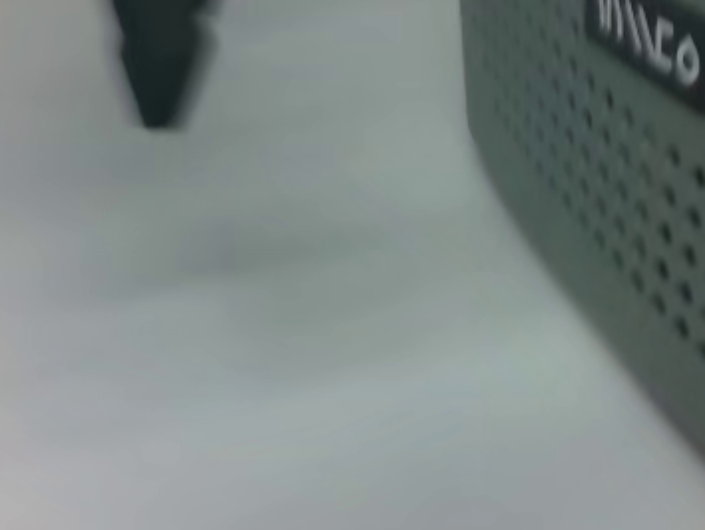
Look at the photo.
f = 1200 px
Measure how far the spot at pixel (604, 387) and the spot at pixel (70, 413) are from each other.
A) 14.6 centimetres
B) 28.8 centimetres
A
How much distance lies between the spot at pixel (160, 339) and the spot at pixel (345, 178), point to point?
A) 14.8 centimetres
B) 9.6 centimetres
B
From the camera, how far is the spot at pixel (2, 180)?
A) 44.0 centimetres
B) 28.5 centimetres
A
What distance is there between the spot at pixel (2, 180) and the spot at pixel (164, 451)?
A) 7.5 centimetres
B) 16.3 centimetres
B
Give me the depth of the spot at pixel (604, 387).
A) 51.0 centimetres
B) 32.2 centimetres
B
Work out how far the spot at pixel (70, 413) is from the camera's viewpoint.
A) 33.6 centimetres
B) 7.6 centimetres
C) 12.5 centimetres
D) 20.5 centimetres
A
